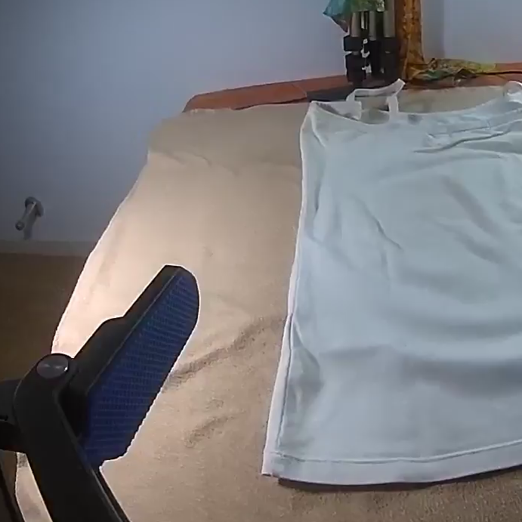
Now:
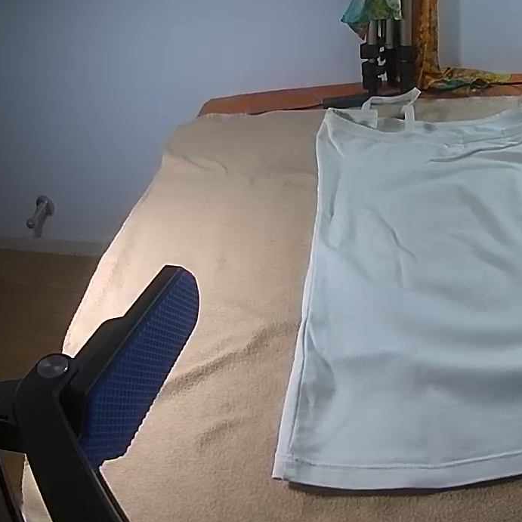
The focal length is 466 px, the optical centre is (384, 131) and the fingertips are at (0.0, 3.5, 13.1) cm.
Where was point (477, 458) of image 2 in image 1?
[468, 450]
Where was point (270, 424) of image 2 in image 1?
[258, 419]
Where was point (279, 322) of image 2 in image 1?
[266, 317]
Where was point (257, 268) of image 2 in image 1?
[242, 262]
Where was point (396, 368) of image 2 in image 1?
[384, 360]
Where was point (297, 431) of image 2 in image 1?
[286, 426]
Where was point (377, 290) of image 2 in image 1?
[363, 282]
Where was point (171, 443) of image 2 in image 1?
[159, 440]
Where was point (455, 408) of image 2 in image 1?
[445, 400]
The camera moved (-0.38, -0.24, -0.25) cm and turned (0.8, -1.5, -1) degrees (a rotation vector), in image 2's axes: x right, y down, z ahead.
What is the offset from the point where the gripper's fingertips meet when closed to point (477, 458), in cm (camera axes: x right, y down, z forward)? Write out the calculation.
In image 1: (468, 450)
Lens distortion: too large to triangulate
Estimated depth ≈ 21.3 cm
Right of the camera ≈ 5.3 cm
Down from the camera ≈ 18.6 cm
From the fingertips = (right, down, depth) − fingertips = (5.3, 18.6, 21.3) − (0.0, 3.5, 13.1) = (5.3, 15.1, 8.2) cm
Between the fingers? no
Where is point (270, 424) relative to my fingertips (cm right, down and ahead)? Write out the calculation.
In image 1: (258, 419)
Lens distortion: too large to triangulate
Estimated depth ≈ 24.1 cm
Right of the camera ≈ -7.1 cm
Down from the camera ≈ 18.2 cm
From the fingertips = (right, down, depth) − fingertips = (-7.1, 18.2, 24.1) − (0.0, 3.5, 13.1) = (-7.1, 14.7, 11.0) cm
Between the fingers? no
